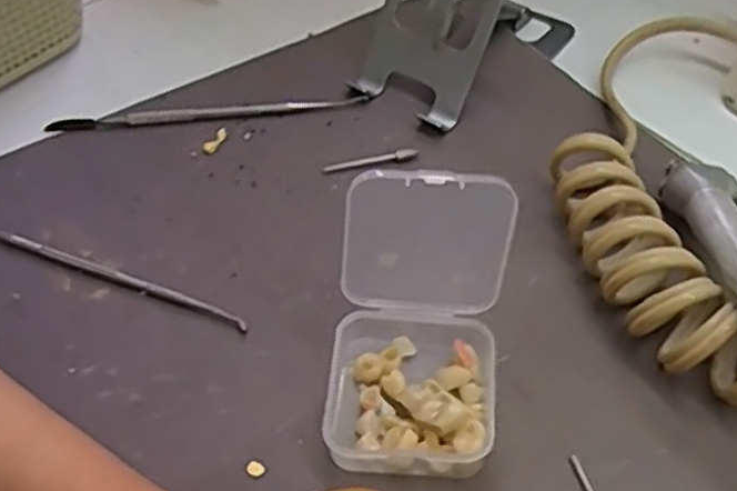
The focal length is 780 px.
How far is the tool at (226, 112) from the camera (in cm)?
38.6
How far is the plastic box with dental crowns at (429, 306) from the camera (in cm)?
25.7
